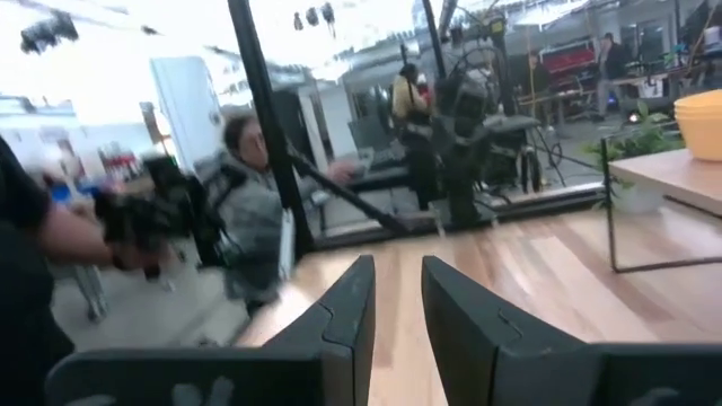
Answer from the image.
Relative to where the hand is now, is the yellow bowl at (701, 130) left or right?
Right.

How far must the end effector move forward until its tips are level with the yellow bowl at (701, 130)? Roughly is fine.
About 26 centimetres.

